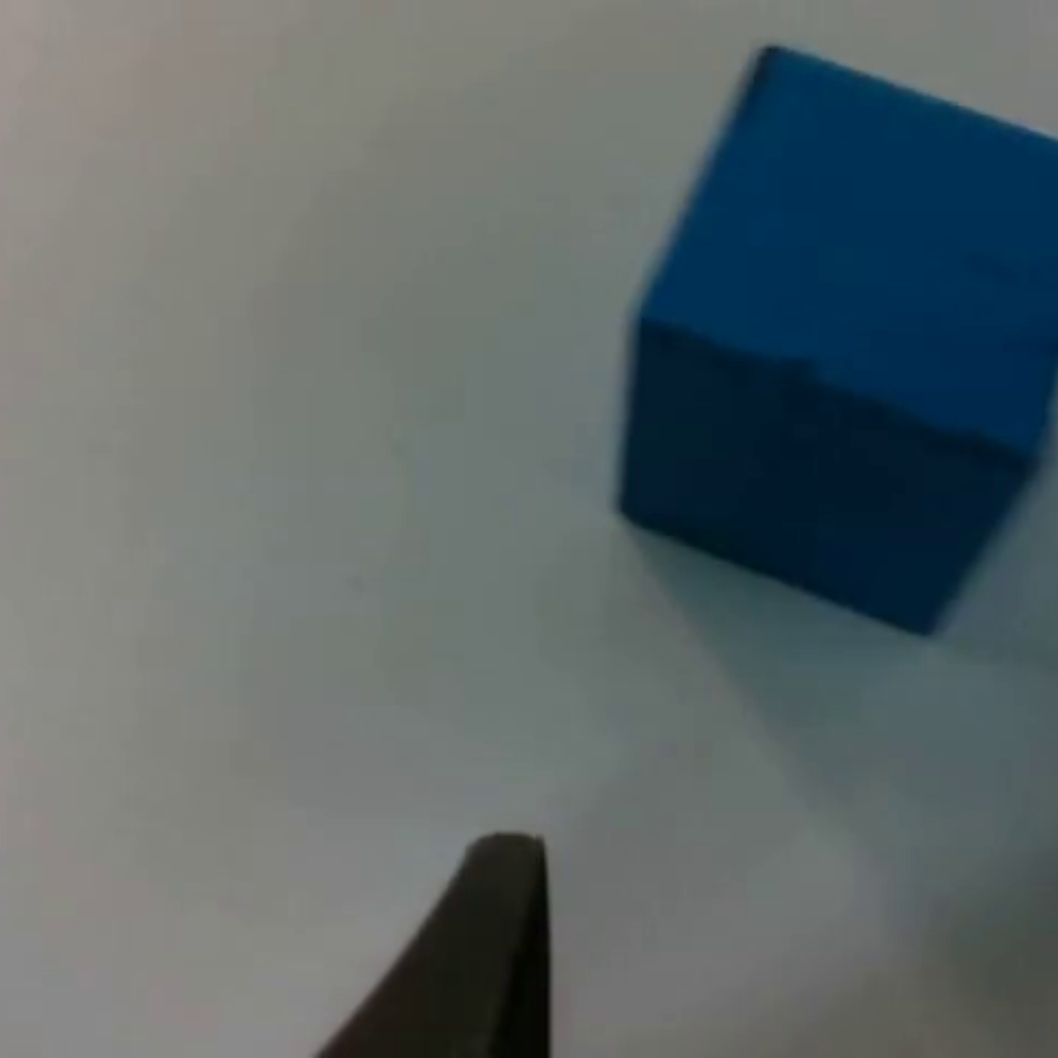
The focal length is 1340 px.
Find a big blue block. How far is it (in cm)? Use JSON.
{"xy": [862, 307], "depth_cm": 15.4}
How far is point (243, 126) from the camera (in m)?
0.22
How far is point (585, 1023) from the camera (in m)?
0.16
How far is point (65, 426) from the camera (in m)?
0.20
